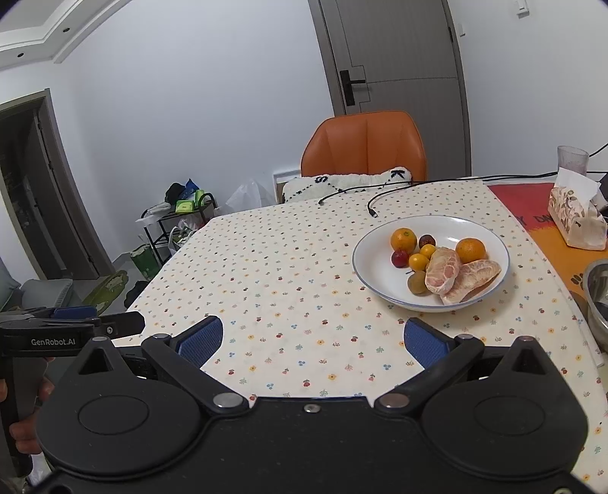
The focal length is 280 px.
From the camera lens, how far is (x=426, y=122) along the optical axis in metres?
1.604

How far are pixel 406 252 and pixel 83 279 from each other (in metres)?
3.474

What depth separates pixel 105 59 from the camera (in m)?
1.488

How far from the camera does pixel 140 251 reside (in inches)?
80.40

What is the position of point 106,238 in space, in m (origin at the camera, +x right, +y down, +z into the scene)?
(-2.105, -0.132, 2.341)

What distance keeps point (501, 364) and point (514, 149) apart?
1.455 m

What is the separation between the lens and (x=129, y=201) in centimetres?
219.1

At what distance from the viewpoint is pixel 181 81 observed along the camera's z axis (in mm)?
1625

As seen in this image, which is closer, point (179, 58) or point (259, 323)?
point (259, 323)

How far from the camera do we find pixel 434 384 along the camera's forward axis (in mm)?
61

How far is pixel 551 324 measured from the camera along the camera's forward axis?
22.5 centimetres

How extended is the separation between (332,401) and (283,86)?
75.45 inches

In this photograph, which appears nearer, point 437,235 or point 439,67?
point 437,235

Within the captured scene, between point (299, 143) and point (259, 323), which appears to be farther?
point (299, 143)

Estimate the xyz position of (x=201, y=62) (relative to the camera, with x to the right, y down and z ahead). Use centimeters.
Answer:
(-77.2, -131.0, 154.6)

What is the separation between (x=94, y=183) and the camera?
2.126 m

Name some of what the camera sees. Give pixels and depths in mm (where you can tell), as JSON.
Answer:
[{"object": "black cable", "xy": [370, 209]}, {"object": "white plate", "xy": [374, 262], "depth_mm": 388}, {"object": "metal bowl", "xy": [598, 296]}, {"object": "brownish kiwi-like fruit", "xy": [417, 283], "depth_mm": 317}]

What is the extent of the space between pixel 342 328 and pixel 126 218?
272.3 cm
